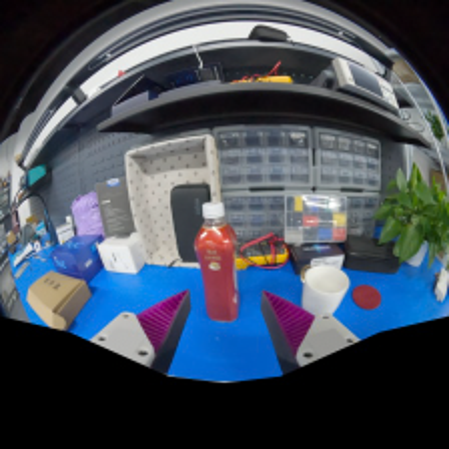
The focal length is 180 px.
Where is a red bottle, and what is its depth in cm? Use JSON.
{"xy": [215, 243], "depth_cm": 25.5}
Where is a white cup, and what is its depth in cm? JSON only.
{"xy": [325, 287], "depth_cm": 32.0}
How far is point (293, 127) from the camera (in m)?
0.530
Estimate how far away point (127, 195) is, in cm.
51.4
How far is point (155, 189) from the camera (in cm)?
52.7
